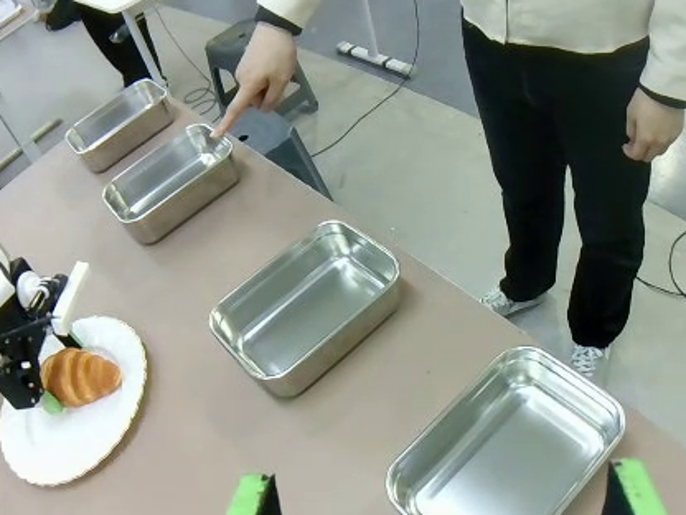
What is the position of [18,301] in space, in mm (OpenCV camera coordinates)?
(-326, 36, 536)

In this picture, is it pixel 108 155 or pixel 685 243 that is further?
pixel 685 243

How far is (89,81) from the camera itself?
3219 mm

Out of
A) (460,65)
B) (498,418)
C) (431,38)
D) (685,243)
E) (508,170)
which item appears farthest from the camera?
(431,38)

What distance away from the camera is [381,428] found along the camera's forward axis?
0.537 m

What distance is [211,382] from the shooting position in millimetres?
621

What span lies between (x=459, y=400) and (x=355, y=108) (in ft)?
7.161

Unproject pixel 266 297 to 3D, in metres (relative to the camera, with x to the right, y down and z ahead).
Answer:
(-0.084, 0.043, 0.648)

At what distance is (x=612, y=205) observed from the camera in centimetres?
101.2

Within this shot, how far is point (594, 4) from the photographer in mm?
688

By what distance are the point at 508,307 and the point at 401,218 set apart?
1.882 feet

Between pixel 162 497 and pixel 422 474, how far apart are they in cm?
26.2

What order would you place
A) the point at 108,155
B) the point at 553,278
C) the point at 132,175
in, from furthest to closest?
1. the point at 553,278
2. the point at 108,155
3. the point at 132,175

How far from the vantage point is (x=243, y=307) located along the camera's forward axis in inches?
24.99

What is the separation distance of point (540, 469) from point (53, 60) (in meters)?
4.149

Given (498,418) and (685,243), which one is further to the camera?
(685,243)

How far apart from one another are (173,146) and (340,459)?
55.3 cm

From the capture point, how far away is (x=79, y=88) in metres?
3.204

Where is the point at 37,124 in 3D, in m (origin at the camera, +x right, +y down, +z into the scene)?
(-1.735, -0.775, 3.023)

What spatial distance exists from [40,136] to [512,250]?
104.32 inches

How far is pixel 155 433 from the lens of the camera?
59.4 cm

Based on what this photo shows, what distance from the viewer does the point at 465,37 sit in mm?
955

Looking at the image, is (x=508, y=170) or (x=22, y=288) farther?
(x=508, y=170)
